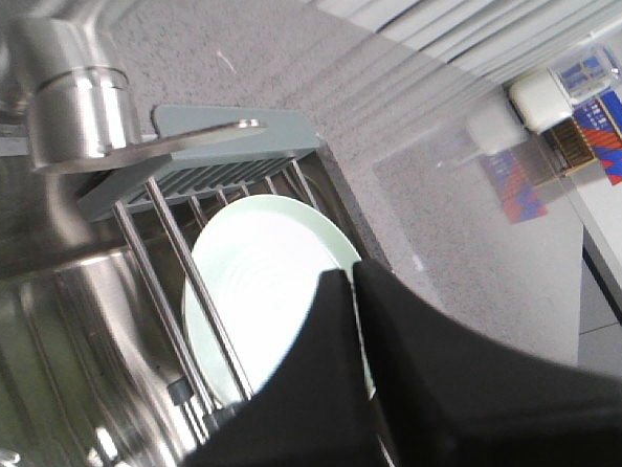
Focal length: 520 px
If you measured from the camera, would the plate at pixel (x=266, y=289) or the point at (x=83, y=208) be closer?
A) the plate at pixel (x=266, y=289)
B) the point at (x=83, y=208)
Answer: B
What is the depth value of the point at (x=197, y=15)?
A) 0.365 m
B) 0.210 m
Answer: A
For the log: distance between the point at (x=197, y=15) and the point at (x=83, y=208)?
A) 0.651 m
B) 0.164 m
C) 0.327 m
Answer: B
